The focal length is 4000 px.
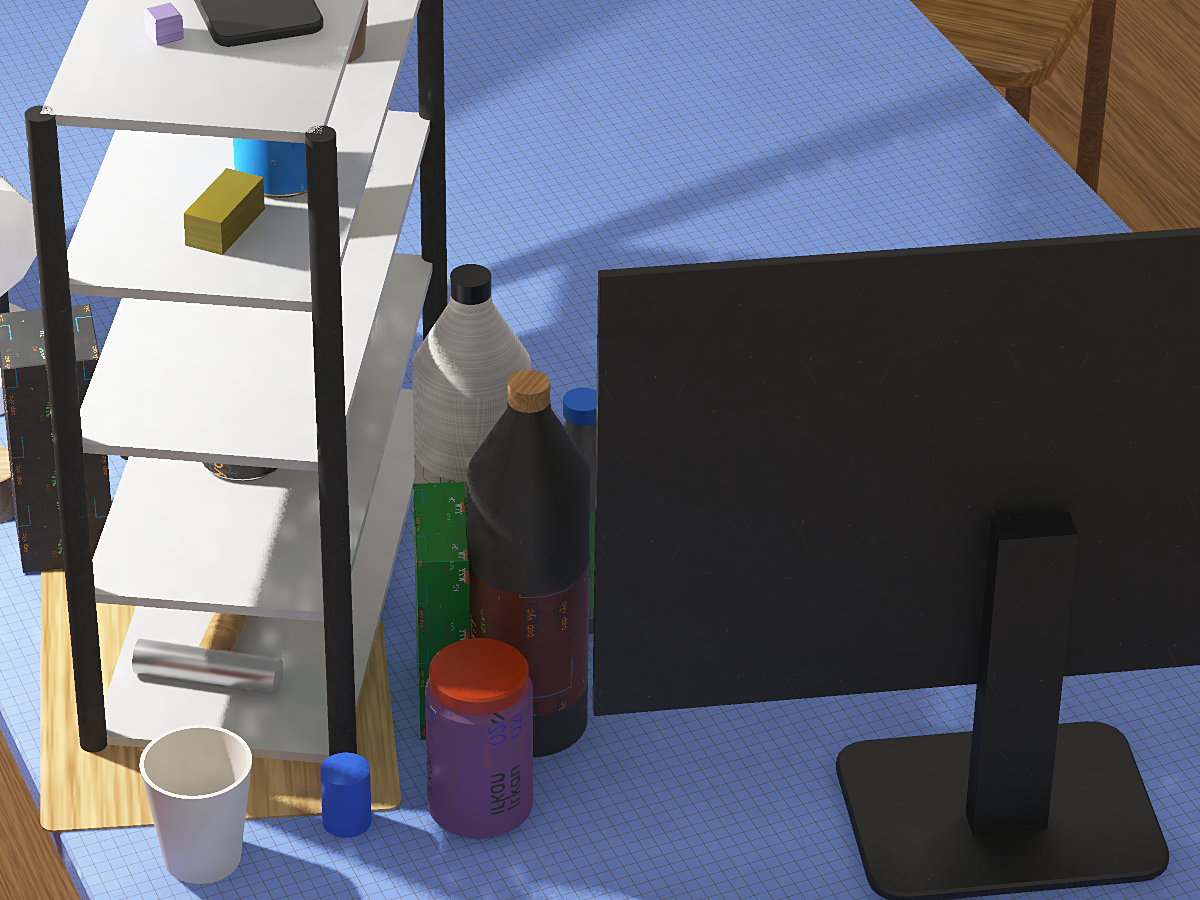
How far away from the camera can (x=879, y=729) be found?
117.78 inches

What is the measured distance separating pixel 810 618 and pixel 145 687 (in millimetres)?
543

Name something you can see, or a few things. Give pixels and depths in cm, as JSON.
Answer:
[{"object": "bottle", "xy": [534, 555], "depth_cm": 284.8}, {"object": "jar", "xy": [479, 738], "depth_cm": 282.5}]

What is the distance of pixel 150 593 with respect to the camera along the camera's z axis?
2880 millimetres

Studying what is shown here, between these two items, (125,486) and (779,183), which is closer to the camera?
(125,486)

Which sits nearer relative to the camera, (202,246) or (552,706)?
(202,246)

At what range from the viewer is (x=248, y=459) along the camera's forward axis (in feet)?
9.154

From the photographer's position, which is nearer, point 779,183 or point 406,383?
point 406,383

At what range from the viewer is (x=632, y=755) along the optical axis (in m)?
2.965

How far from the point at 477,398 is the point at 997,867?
508 millimetres

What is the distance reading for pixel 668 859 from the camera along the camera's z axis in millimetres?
2874

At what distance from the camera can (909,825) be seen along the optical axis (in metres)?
2.891

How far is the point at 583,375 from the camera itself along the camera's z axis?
3352 mm

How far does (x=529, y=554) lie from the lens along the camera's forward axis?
284.7cm

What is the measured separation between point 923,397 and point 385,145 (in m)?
0.618

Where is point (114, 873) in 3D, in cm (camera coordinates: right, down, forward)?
(-34.7, 30.2, 285.6)

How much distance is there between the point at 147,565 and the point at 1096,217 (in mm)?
1047

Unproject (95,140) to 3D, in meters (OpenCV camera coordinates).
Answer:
(-0.459, -0.281, 3.638)
